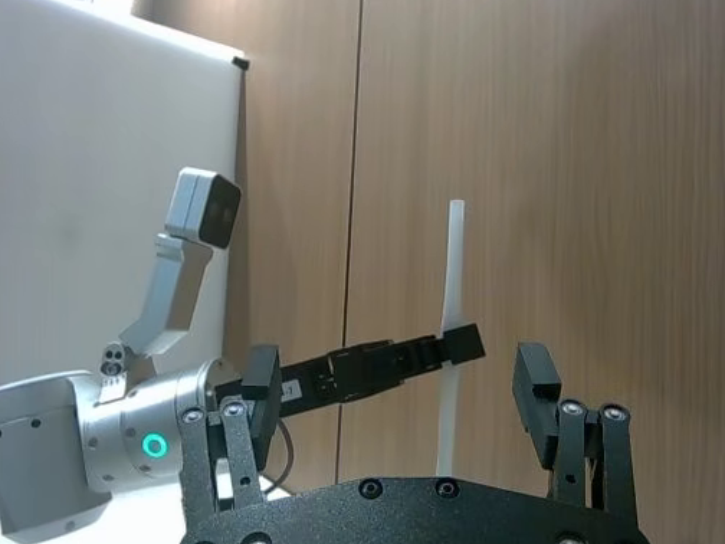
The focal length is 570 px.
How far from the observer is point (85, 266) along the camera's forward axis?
0.819 metres

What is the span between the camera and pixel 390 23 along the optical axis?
643 millimetres

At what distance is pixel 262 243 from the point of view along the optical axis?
873 millimetres

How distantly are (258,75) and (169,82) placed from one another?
0.464ft

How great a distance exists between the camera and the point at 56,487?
312 mm

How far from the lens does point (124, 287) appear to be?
33.65 inches

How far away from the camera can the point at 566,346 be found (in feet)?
1.466

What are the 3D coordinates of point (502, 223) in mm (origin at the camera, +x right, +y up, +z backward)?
(125, 43, -503)

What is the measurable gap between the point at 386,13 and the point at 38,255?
569 mm

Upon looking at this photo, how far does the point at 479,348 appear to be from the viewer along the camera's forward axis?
31.1cm

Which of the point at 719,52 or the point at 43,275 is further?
the point at 43,275

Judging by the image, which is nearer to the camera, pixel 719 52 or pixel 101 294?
pixel 719 52

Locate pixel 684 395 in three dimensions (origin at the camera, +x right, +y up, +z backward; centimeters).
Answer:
(21.2, -8.1, -37.4)

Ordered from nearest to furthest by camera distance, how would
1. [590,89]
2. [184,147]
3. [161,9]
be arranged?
[590,89], [184,147], [161,9]

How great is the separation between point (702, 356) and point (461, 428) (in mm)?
229

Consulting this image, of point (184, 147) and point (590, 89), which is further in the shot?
point (184, 147)

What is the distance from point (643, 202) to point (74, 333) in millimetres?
755

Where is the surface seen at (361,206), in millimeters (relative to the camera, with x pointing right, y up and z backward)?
(-1, 79, -674)

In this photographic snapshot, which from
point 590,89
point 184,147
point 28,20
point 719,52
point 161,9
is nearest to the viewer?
point 719,52

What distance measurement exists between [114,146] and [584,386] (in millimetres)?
727

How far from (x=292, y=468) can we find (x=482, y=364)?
37.6cm

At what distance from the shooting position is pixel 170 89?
88.4cm

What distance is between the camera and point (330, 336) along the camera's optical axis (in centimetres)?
71.6
